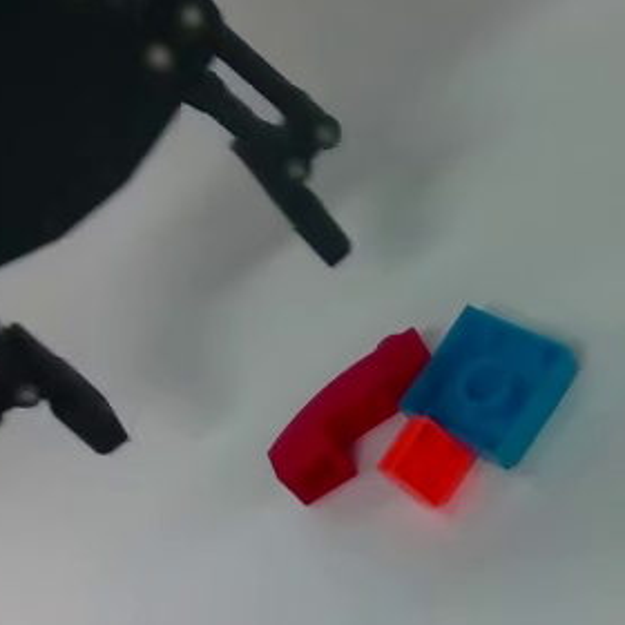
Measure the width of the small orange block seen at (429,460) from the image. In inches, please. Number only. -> 0.7
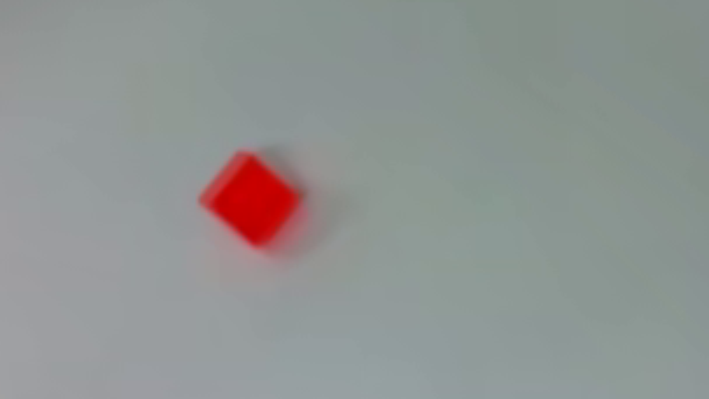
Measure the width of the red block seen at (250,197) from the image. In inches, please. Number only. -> 0.7
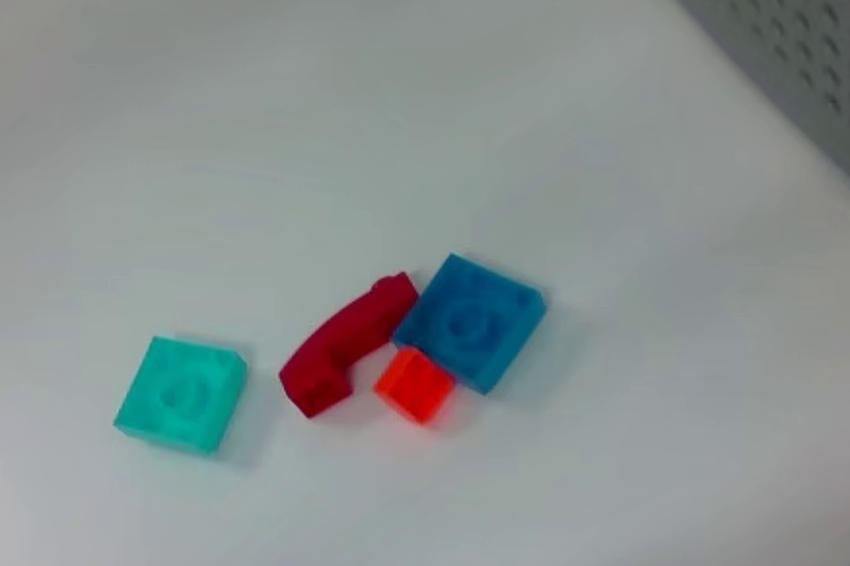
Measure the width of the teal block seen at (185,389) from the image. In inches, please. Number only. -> 1.3
